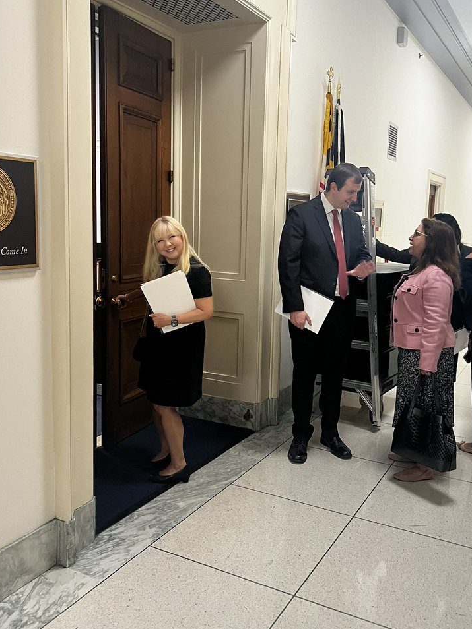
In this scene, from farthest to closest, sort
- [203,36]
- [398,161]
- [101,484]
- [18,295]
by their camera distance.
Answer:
[398,161], [203,36], [101,484], [18,295]

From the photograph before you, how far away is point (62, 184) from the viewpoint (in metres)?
2.21

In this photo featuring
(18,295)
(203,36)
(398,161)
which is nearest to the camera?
(18,295)

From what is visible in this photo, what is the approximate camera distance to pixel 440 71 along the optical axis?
25.9 ft

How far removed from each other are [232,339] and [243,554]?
67.1 inches

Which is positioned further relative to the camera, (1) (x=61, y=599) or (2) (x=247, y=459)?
(2) (x=247, y=459)

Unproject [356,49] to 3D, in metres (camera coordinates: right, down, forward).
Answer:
(1.05, -2.31, 5.00)

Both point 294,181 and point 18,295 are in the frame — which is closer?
point 18,295

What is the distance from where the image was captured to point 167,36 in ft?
12.3

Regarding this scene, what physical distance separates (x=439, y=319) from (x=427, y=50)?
17.6ft

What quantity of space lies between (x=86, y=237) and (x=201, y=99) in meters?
1.94

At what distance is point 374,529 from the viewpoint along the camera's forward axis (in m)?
2.81

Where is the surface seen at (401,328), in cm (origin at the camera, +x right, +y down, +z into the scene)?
(91, 7, 321)

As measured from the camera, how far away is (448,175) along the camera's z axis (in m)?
8.97

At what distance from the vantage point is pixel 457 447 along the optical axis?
12.6ft

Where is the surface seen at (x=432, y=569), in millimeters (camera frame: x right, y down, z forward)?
(822, 1070, 2487)

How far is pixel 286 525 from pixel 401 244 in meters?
4.84

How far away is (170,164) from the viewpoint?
3.93 m

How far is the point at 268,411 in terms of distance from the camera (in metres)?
4.09

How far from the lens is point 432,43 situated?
680cm

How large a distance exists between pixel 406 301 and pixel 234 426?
155 centimetres

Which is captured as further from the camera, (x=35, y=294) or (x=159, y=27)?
(x=159, y=27)

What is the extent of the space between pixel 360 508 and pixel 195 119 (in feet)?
8.57
